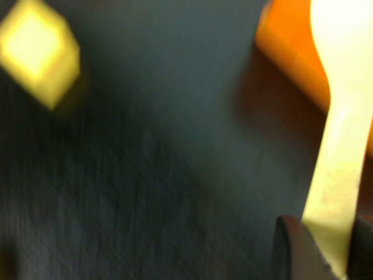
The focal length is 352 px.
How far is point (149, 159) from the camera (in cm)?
27.3
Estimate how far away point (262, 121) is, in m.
0.28
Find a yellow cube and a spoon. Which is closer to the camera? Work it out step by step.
Yellow cube: pixel (38, 49), depth ≈ 24.4 cm
Spoon: pixel (338, 151), depth ≈ 10.3 cm
Comparison: 10.3 < 24.4
Closer to the camera: spoon
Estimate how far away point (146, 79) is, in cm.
28.6
